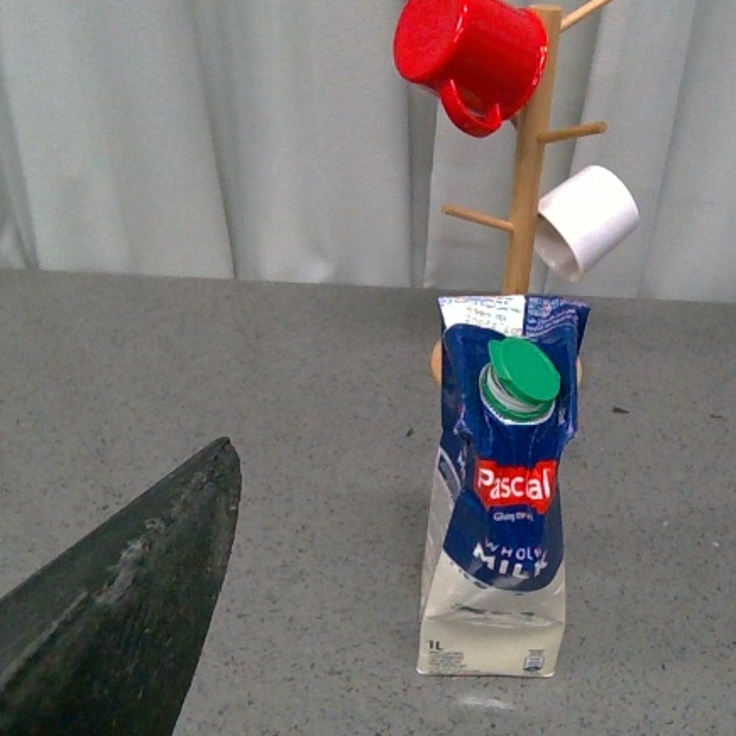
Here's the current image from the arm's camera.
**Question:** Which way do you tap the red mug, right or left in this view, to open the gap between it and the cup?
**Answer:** Left.

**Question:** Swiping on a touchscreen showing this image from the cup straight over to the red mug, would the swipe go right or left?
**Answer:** Left.

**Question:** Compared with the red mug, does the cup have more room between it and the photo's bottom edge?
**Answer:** No.

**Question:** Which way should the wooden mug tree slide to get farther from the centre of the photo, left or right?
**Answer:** Right.

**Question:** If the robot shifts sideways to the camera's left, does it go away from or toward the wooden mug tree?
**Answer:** Away from.

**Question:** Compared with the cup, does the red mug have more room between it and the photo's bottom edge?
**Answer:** Yes.

